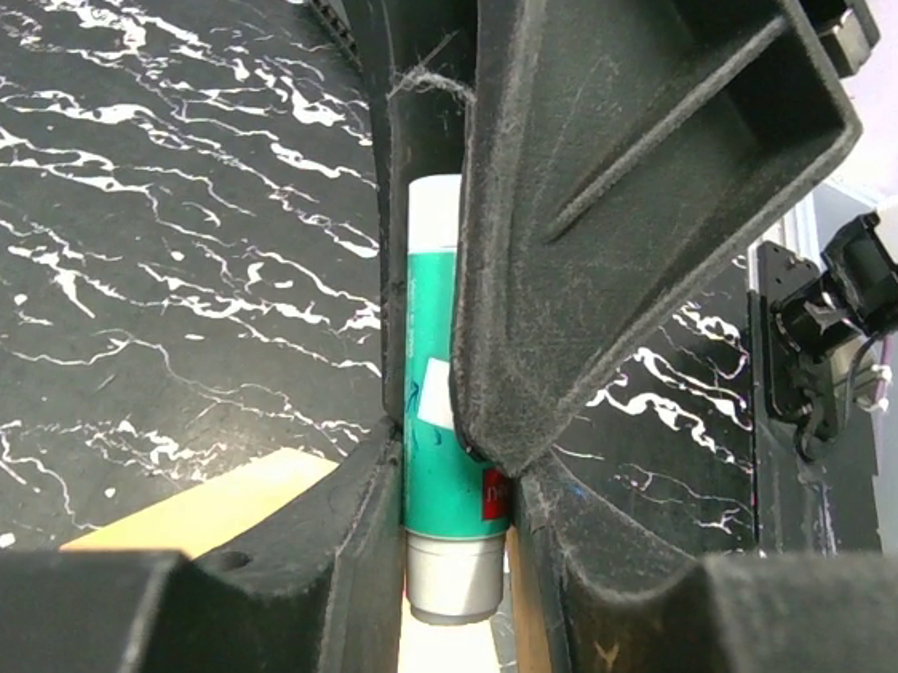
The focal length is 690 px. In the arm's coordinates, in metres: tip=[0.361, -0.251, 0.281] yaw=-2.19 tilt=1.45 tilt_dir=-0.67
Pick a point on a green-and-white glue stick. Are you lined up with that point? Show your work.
Green-and-white glue stick: pixel (452, 483)
Where the gripper would land if it went straight down: (455, 427)
Gap right in the image ≈ -0.010 m
Gap up in the image ≈ -0.023 m
Image right, in the arm's axes = (cos(yaw), sin(yaw)) = (cos(-2.19), sin(-2.19)) = (-0.580, -0.814)
Image up, in the arm's axes = (-sin(yaw), cos(yaw)) = (0.814, -0.580)
Move = gap right · image right + gap up · image up = -0.010 · (-0.580, -0.814) + (-0.023) · (0.814, -0.580) = (-0.013, 0.021) m
Target = tip + move = (0.361, -0.251) + (-0.013, 0.021) = (0.348, -0.230) m
Distance to move = √((-0.013)² + 0.021²) = 0.025 m
Lined up (within 0.02 m)? 0.025 ≥ 0.02, so no
